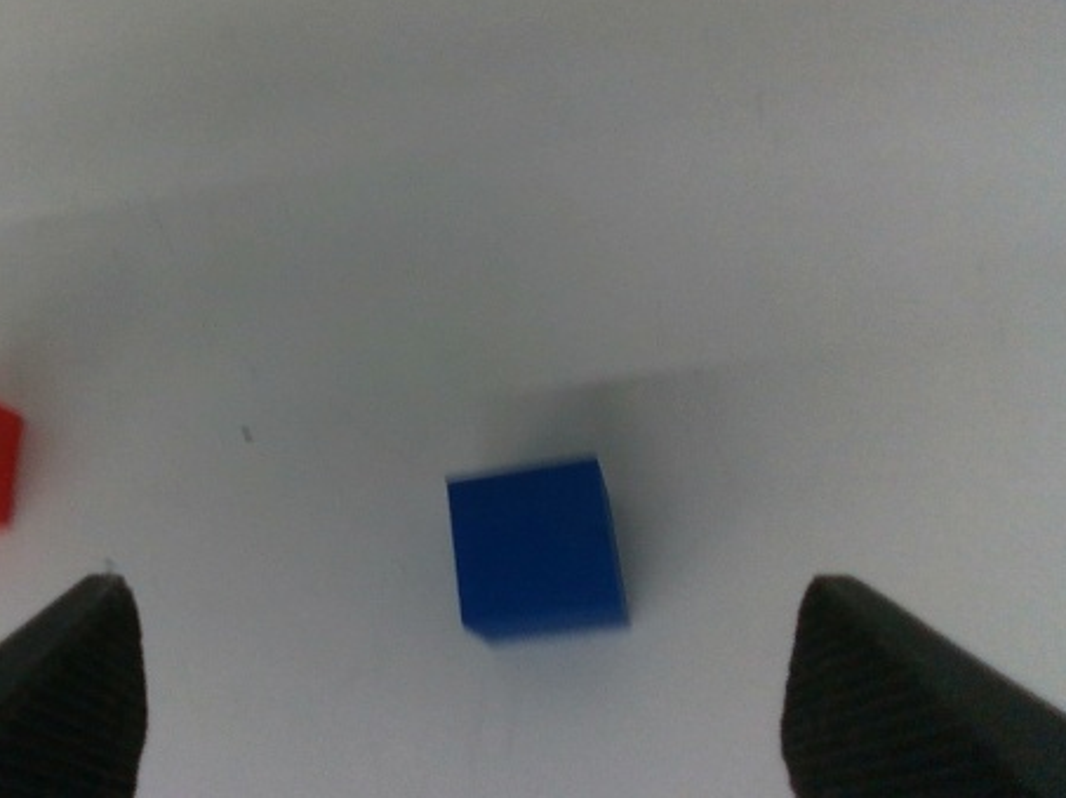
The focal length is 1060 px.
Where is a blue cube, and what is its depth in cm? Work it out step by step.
Position in the image: (530, 514)
Edges: (458, 565), (613, 540)
Apparent span = sqrt((613 - 458)^2 + (565 - 540)^2) = 157 px
Real span ≈ 4.8 cm
Depth = focal length * real span / apparent span = 1060 * 4.8 / 157 = 32.4 cm
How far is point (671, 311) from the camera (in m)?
0.413
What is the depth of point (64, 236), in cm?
49.2
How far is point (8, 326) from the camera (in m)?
0.479
